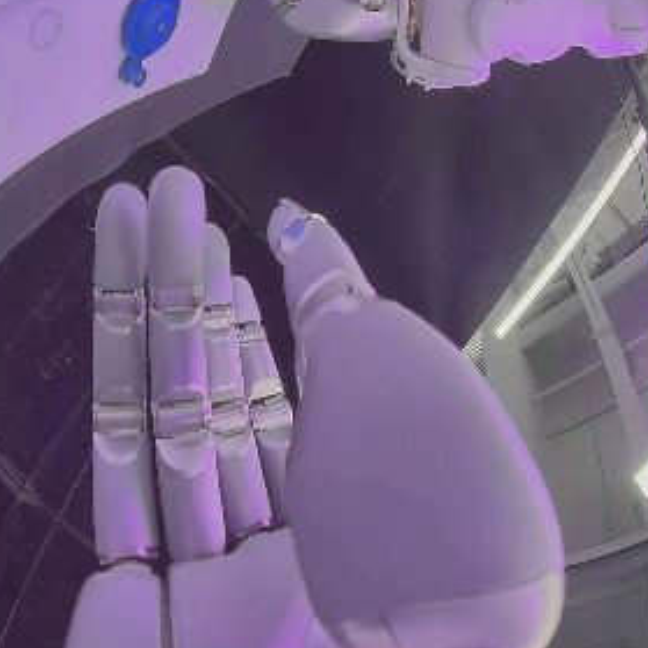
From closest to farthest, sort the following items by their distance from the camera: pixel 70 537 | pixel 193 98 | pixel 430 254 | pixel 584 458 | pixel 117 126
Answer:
1. pixel 117 126
2. pixel 193 98
3. pixel 70 537
4. pixel 430 254
5. pixel 584 458

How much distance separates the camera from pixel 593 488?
1.90 m

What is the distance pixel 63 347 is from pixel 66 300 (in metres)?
0.11

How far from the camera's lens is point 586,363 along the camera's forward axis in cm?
217.1

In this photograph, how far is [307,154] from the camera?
1056 mm

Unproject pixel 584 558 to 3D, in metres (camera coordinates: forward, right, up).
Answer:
(1.122, 1.377, -0.984)

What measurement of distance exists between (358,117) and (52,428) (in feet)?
3.73

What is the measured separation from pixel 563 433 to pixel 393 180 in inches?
98.15

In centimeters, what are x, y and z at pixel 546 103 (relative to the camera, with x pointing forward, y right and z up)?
(91.1, 84.7, 68.8)

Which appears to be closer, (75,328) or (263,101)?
(75,328)

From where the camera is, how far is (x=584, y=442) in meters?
2.07

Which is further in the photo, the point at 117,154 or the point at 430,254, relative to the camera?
the point at 430,254

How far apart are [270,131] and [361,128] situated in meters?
0.31

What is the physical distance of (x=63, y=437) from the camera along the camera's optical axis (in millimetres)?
551

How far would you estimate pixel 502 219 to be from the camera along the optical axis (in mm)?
1131

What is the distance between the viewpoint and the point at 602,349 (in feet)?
5.86

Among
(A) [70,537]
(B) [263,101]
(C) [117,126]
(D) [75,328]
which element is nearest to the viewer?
(C) [117,126]

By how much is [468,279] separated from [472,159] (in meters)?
0.42

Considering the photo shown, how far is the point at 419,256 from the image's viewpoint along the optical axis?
4.003ft

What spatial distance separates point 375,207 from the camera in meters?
1.14

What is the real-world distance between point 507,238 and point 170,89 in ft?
4.19

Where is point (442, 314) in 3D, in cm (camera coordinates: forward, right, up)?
(134.9, 53.2, 3.6)

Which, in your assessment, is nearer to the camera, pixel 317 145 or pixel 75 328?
pixel 75 328
